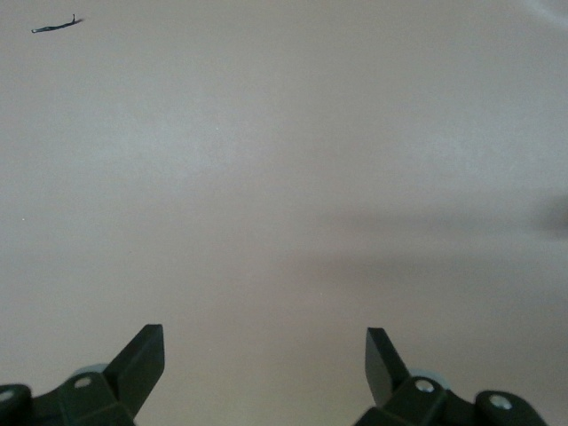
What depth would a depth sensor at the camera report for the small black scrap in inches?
Around 22.7in.
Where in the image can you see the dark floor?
I don't see a dark floor.
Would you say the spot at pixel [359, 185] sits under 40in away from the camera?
Yes.
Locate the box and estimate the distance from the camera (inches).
I don't see the box anywhere in the frame.
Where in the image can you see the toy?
No toy in view, so I can't say.
